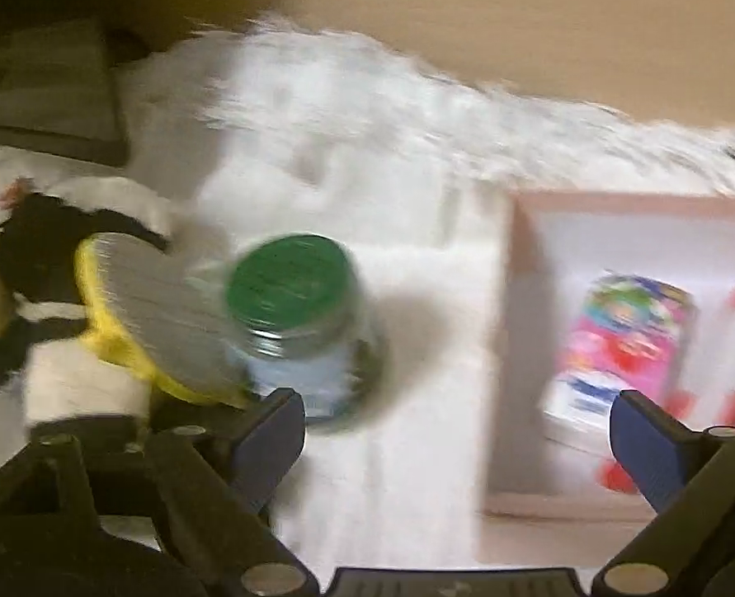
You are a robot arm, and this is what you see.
Q1. depth of the colourful packet near (618,348)
Report lengths in m. Leave out the unit.
A1. 0.297

Q2. Any idea how far the green-lidded jar near (300,331) is from the spot at pixel (408,302)? Report lengths in m. Leave out the unit.
A2. 0.125

Q3. please estimate depth for the white furry cover near (399,140)
Report lengths in m. Leave out the unit.
A3. 0.382

Q4. Guess how far the spot at pixel (437,212) is from the lens. Report lengths in m. Leave out the unit.
A4. 0.398

Q5. Looking at this photo, is the spot at pixel (534,250) or the green-lidded jar near (300,331) farther from where the picture was taken?
A5. spot at pixel (534,250)

Q6. How far from the camera would you say the spot at pixel (697,293) is? Report lengths in m. Leave out the unit.
A6. 0.343

Q7. i need the depth for the spot at pixel (136,423)
Report lengths in m. Leave out the unit.
A7. 0.283

Q8. Estimate the camera's range to the spot at pixel (426,318). Report lengths in m. Leave out the unit.
A8. 0.373

